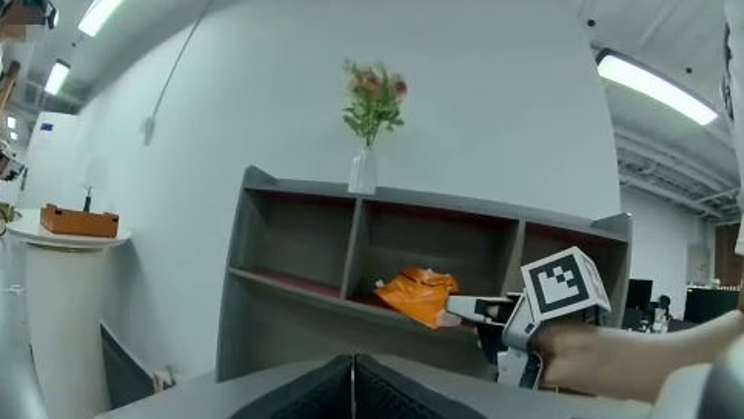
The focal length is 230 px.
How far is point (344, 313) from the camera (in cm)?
57.9
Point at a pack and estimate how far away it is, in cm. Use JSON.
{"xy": [416, 296], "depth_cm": 41.1}
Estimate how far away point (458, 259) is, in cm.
52.5
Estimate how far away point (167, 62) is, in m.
1.077
